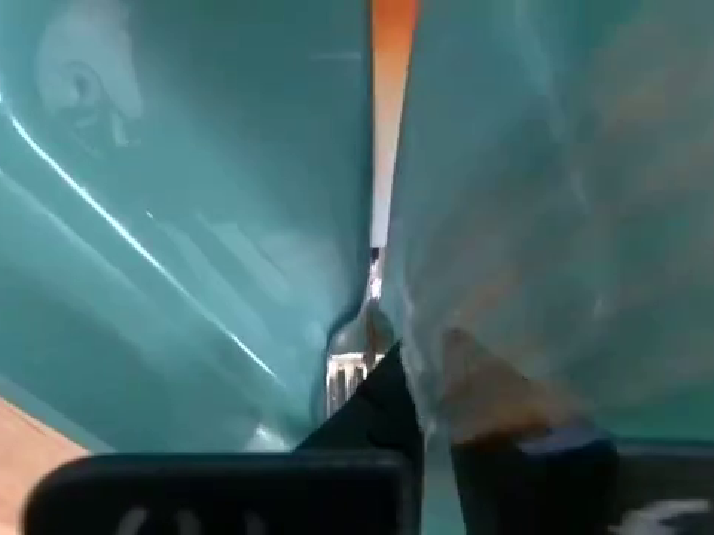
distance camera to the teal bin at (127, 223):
12.3cm
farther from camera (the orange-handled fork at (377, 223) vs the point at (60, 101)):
the orange-handled fork at (377, 223)
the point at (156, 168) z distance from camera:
11.8cm
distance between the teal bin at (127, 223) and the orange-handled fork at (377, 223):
6.3cm
